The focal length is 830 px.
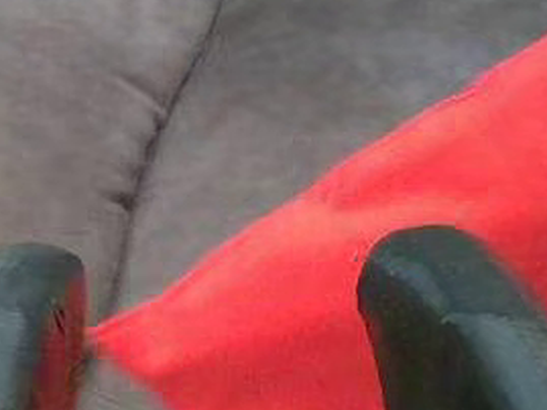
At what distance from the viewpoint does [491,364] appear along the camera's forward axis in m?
0.070

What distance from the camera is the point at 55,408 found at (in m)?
0.077

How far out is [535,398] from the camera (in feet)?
0.217

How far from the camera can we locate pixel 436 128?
0.218 metres

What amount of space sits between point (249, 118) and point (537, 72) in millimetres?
359

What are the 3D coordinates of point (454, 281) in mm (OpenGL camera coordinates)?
(18, -8, -84)

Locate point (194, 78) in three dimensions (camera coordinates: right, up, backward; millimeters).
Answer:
(-58, 93, -607)

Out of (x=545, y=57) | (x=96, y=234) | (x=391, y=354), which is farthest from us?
(x=96, y=234)

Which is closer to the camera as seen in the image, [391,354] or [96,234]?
[391,354]

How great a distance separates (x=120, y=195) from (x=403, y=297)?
15.94 inches

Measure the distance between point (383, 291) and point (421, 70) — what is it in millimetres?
475

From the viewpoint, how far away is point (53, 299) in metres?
0.080

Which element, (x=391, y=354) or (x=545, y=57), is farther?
(x=545, y=57)

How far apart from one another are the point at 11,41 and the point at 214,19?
0.749 ft

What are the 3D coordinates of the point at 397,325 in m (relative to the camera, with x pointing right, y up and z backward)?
(0.013, -0.013, -0.092)

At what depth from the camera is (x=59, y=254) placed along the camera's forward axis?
0.092 meters

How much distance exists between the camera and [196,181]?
51.6 cm

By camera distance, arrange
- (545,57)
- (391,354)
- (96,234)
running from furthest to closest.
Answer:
(96,234) → (545,57) → (391,354)

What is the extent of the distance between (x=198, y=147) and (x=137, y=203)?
65 mm

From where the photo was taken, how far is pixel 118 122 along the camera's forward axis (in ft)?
1.664

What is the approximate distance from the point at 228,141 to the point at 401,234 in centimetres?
44.3

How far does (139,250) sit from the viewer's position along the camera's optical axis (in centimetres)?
47.9
